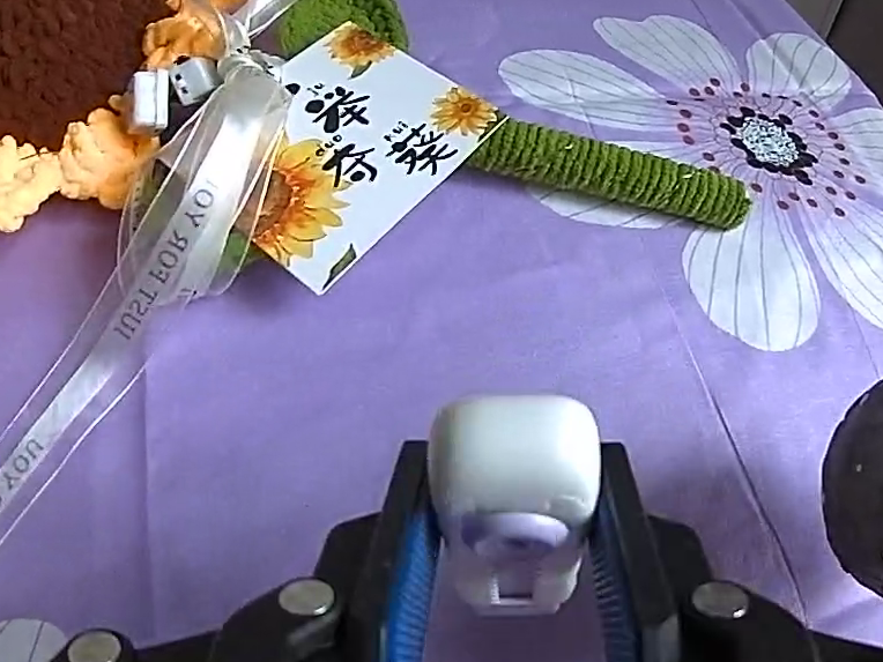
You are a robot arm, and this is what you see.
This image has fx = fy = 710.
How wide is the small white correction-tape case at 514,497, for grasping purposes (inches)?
0.9 in
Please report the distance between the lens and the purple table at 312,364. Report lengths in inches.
9.2 in
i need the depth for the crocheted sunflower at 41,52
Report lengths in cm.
22.3 cm
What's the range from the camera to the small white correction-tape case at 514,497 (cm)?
9.6 cm
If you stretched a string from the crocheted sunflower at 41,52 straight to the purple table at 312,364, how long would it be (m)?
0.169 m
